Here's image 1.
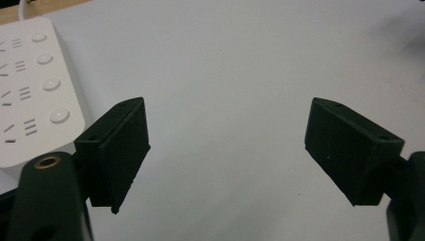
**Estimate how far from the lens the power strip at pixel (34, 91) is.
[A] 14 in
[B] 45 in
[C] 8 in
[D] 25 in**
[C] 8 in

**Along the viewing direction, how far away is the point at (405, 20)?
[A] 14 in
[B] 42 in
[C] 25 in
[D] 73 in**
[A] 14 in

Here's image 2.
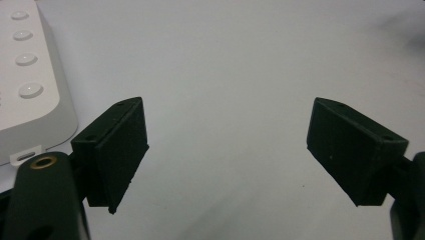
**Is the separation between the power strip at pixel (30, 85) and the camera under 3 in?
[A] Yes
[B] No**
[B] No

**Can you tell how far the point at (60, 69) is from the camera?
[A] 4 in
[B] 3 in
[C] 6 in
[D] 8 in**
[D] 8 in

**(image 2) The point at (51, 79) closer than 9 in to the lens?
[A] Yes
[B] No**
[A] Yes

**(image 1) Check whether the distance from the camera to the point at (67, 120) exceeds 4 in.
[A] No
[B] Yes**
[B] Yes

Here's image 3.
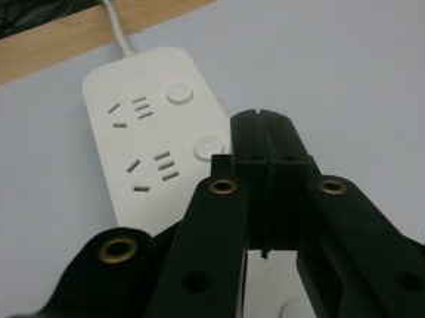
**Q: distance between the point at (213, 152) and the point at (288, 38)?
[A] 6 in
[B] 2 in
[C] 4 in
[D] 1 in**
[A] 6 in

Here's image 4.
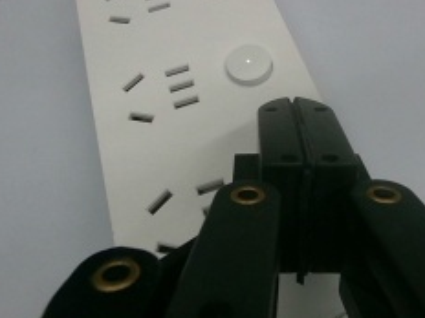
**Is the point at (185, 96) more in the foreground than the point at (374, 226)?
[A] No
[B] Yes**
[A] No

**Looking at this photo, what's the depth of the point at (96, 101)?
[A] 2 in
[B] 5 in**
[B] 5 in

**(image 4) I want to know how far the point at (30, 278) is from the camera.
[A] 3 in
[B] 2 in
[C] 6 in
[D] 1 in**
[C] 6 in

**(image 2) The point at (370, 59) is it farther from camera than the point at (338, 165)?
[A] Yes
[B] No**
[A] Yes

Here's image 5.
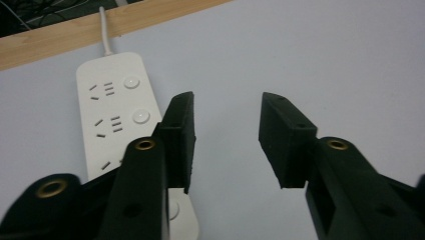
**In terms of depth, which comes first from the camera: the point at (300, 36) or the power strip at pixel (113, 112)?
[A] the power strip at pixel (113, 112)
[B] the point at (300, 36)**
[A] the power strip at pixel (113, 112)

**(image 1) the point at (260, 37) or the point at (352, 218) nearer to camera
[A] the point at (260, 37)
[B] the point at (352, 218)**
[B] the point at (352, 218)

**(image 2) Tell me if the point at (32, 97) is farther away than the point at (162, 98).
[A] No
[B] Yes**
[A] No

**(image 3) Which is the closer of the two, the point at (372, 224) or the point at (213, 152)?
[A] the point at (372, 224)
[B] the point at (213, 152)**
[A] the point at (372, 224)

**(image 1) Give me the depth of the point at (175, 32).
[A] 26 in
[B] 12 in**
[B] 12 in

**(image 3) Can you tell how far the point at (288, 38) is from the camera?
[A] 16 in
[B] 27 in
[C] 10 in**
[C] 10 in

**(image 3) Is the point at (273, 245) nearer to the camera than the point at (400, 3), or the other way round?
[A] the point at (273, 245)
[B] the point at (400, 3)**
[A] the point at (273, 245)

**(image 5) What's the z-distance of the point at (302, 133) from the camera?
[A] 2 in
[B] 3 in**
[B] 3 in

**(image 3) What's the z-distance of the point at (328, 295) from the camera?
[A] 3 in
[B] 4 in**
[A] 3 in

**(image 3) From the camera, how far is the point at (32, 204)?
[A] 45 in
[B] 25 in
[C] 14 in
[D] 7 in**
[D] 7 in

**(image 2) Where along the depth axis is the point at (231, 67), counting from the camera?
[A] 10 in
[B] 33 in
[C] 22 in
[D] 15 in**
[A] 10 in

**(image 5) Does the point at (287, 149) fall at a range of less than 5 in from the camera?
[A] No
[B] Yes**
[B] Yes

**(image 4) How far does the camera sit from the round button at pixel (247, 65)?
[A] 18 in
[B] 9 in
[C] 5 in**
[C] 5 in

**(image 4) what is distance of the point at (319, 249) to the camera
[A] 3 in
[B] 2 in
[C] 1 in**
[A] 3 in

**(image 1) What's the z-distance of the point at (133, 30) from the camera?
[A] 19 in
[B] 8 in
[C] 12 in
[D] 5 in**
[C] 12 in

